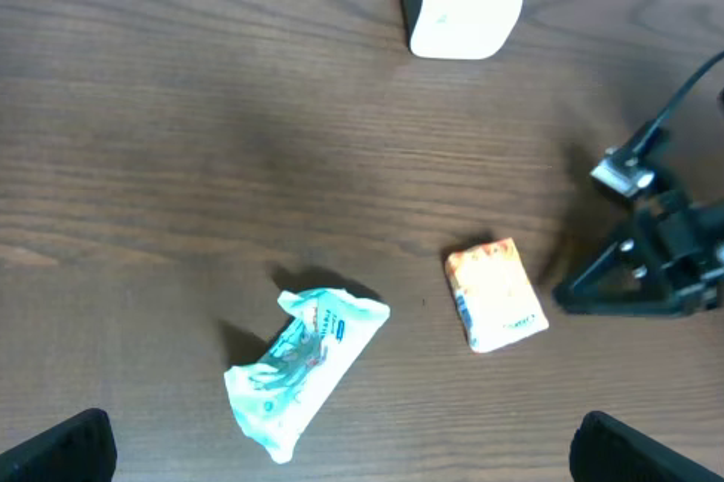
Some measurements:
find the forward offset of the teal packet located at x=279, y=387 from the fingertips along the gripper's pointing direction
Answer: ~16.3 centimeters
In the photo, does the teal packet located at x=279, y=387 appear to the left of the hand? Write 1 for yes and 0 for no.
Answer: 1
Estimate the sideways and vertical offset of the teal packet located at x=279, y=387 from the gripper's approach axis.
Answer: left by 3.8 centimeters / down by 12.4 centimeters
